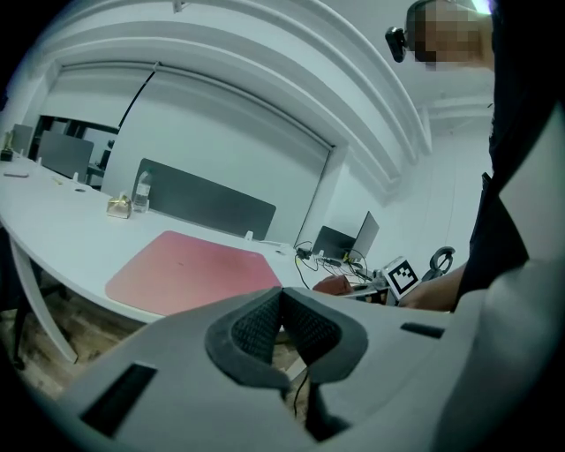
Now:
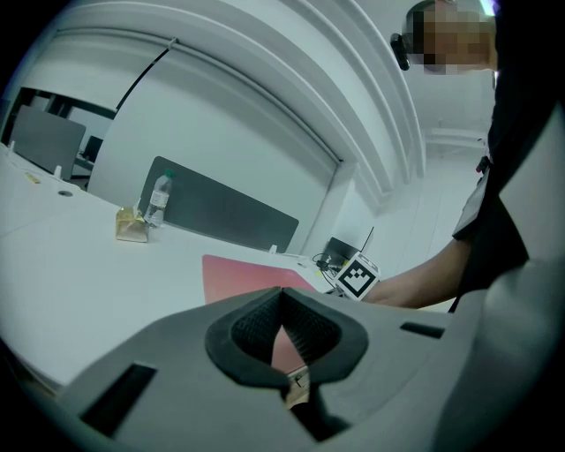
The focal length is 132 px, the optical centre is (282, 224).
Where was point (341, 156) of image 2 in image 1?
[332, 142]
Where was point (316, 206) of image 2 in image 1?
[308, 195]
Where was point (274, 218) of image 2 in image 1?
[245, 203]
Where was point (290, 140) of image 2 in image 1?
[270, 132]
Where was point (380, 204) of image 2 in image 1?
[388, 191]
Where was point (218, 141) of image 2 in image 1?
[200, 142]
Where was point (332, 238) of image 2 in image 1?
[323, 227]
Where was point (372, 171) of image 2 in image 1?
[372, 155]
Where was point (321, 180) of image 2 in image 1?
[313, 169]
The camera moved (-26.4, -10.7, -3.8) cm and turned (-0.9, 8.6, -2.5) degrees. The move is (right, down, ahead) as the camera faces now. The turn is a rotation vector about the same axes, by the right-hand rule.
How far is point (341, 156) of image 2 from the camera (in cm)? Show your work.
Match in image 1: (332, 142)
Lens distortion: too large to triangulate
Depth ≈ 123.8 cm
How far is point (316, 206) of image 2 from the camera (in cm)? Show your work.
Match in image 1: (308, 195)
Lens distortion: small
With the camera's turn undone = (308, 195) rotated by (0.9, -8.6, 2.5) degrees = (289, 194)
Parallax in x = 289 − 316 = -27 px
Pixels from centre = 289 − 282 = 7 px
Depth = (focal length × move right − pixels from centre × move ahead) ÷ parallax = (132 × (-26.4) − 7 × (-3.8)) ÷ (-27) = (-3484.8 − (-26.6)) ÷ (-27) = -3458.2 ÷ (-27) = 128.1 cm
